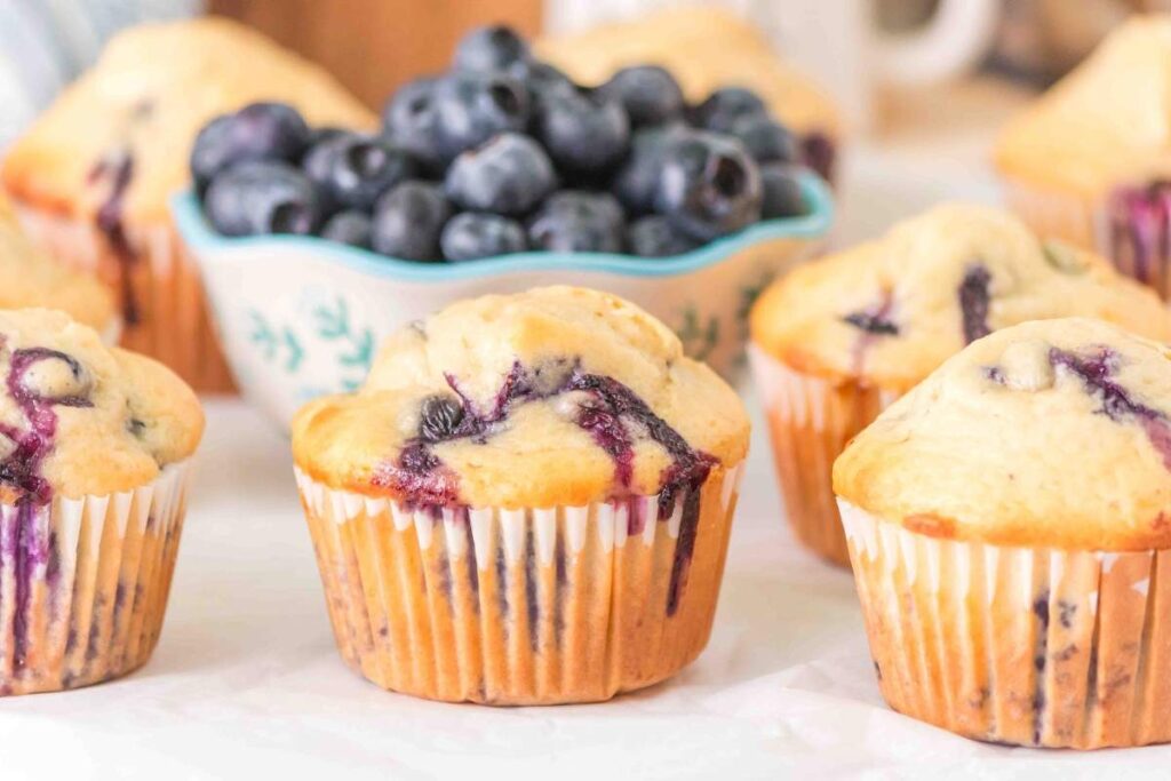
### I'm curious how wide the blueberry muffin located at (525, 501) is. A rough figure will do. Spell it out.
seven centimetres

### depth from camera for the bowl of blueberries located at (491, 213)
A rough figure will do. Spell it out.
fifty-one centimetres

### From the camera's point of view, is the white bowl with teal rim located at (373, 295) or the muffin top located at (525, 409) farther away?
the white bowl with teal rim

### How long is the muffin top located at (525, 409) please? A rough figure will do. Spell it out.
seven centimetres

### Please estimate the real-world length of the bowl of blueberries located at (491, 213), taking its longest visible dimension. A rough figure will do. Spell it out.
twelve centimetres

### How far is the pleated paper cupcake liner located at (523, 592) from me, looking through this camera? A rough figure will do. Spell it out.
forty-four centimetres

